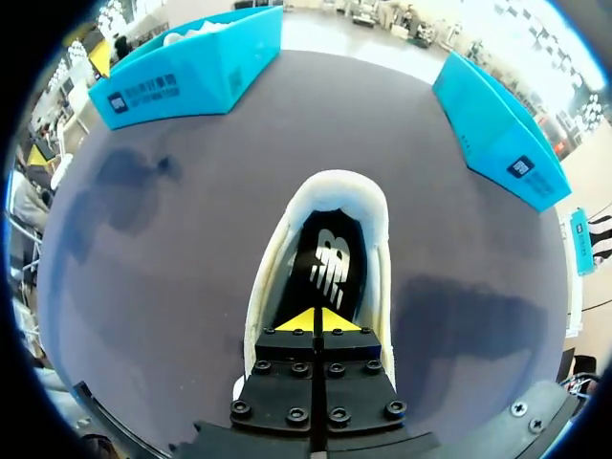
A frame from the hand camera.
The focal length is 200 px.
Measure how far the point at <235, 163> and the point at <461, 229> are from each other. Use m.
0.304
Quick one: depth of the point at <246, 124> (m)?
0.239
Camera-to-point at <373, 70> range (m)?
0.349
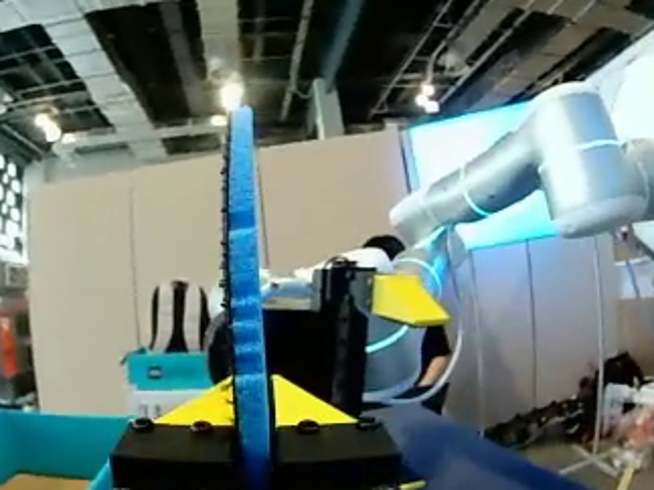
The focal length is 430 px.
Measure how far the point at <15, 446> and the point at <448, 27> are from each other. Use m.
6.990
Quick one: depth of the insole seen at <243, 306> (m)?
0.095
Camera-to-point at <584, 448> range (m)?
1.881
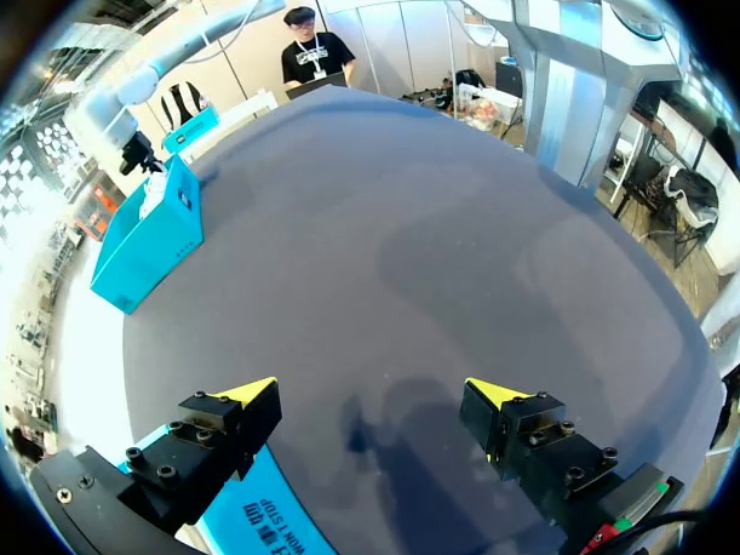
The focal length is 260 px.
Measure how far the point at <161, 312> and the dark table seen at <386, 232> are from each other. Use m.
0.467
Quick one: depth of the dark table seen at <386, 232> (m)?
0.364
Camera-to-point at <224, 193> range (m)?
0.550
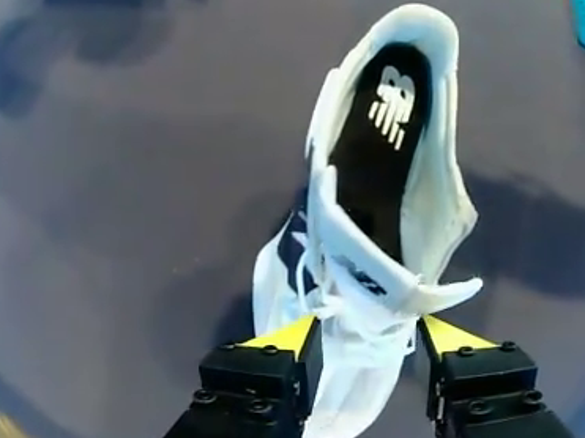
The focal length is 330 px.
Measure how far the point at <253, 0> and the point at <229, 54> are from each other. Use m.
0.061
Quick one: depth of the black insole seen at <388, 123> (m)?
0.212
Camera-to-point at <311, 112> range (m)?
0.254
